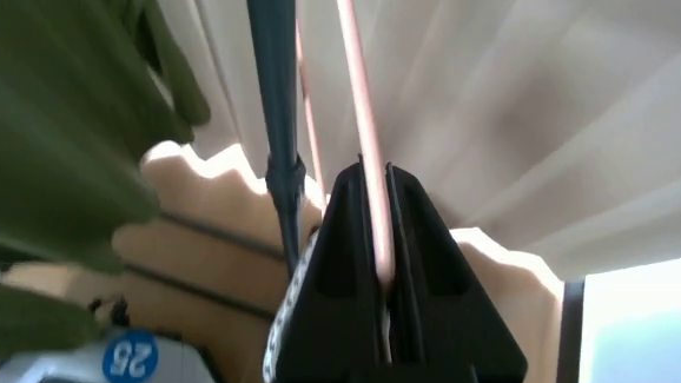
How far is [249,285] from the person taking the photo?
3.314ft

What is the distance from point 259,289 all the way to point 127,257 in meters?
0.357

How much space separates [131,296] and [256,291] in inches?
12.42

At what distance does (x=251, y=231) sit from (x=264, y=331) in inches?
10.44

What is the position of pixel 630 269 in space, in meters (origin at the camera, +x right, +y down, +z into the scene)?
(0.720, 0.193, 0.913)

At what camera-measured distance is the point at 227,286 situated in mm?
1004

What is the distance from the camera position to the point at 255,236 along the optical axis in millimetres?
1044

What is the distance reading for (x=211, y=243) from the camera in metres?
1.028

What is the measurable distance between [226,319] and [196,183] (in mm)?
379

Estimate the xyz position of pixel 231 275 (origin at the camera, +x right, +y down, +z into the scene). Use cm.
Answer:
(-28.8, 22.2, 101.3)

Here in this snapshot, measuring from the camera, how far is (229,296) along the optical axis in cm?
99.8

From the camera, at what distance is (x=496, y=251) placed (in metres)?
1.136

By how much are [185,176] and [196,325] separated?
0.402 m

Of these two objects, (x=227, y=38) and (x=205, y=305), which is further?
(x=205, y=305)

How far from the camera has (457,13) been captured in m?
0.441

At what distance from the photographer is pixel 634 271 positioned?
902 millimetres

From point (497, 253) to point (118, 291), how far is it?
3.477 ft

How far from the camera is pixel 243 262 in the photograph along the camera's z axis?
1025 millimetres

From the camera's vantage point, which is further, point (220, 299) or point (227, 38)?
point (220, 299)

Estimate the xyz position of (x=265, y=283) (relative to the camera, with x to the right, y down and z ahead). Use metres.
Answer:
(-0.198, 0.245, 1.016)
